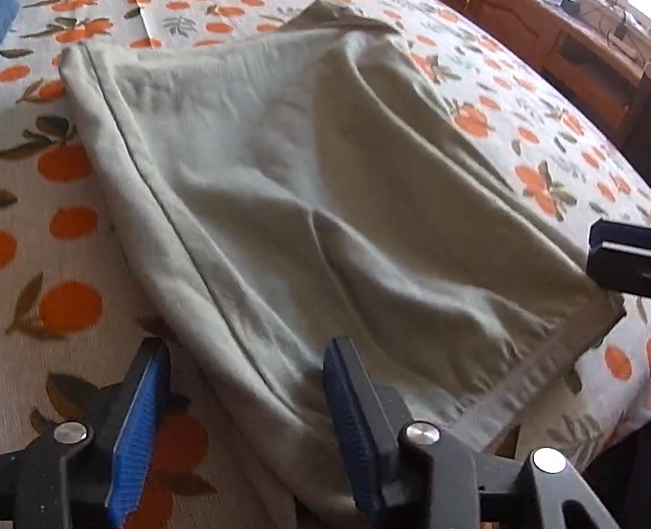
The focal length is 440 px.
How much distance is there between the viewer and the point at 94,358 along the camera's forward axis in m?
0.120

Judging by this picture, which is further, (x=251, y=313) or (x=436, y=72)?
(x=436, y=72)

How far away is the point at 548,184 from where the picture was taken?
27.0cm

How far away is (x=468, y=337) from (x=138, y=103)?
0.167 m

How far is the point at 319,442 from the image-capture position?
11.3cm

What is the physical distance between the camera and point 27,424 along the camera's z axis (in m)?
0.100

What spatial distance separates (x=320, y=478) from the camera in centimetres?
10.7

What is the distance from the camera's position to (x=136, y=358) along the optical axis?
0.347 ft

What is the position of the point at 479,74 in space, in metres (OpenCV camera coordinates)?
(0.147, -0.168, 0.357)

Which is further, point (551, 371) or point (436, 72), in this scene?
point (436, 72)

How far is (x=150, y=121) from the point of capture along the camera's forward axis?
0.171m

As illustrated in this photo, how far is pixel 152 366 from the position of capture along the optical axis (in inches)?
4.12

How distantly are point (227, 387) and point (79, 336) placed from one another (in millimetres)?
52

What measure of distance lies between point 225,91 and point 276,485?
0.574ft

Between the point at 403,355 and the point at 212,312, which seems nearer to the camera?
the point at 212,312

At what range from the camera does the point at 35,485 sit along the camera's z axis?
0.182 feet

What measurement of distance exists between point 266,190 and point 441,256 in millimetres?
76

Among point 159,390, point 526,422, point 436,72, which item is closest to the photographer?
point 159,390

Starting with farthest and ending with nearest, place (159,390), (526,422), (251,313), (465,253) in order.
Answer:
(465,253) → (526,422) → (251,313) → (159,390)

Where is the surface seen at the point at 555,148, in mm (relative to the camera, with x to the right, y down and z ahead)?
(190, -89, 313)

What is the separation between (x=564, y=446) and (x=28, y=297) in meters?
0.210

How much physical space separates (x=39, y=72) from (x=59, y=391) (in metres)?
0.195

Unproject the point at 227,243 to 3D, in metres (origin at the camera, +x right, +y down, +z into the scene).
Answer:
(-0.034, -0.007, 0.150)
